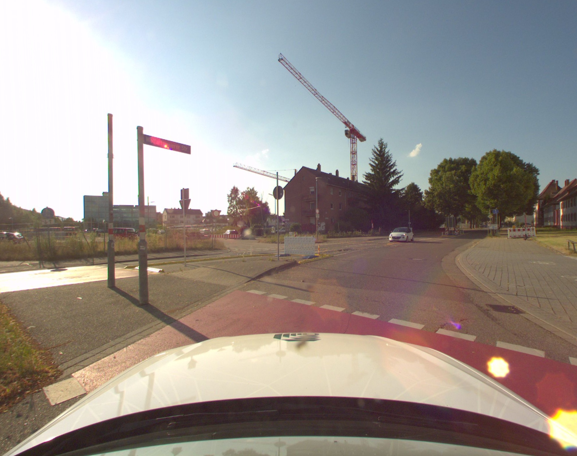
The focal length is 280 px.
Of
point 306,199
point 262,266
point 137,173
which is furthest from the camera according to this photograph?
point 306,199

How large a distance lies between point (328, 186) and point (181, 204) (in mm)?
41796

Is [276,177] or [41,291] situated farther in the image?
[276,177]

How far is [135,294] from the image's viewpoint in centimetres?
645

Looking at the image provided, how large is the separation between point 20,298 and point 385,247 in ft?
63.0

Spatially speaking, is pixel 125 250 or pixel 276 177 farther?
pixel 125 250

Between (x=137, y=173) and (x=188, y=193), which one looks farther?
(x=188, y=193)

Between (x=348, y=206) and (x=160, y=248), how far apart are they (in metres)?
45.2

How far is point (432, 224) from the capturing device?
70.9m

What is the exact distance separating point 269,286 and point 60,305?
171 inches

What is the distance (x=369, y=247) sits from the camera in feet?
67.9

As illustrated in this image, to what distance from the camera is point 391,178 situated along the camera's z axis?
179 ft

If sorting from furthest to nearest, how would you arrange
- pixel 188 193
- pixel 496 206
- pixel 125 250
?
pixel 496 206
pixel 125 250
pixel 188 193

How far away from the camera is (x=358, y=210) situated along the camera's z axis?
5183 centimetres

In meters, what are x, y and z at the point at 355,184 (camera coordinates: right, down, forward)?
(16.80, -10.63, 68.38)

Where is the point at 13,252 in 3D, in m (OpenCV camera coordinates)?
(-15.25, 1.33, 15.78)

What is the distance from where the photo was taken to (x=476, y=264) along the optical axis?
36.0ft

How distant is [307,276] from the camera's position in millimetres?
8646

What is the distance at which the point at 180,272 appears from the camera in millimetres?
9513

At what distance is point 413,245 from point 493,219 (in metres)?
21.5

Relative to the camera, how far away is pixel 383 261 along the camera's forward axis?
40.4ft

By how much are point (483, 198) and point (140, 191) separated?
1606 inches

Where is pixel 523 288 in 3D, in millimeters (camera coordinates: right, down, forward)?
(5717, 1441, 6662)
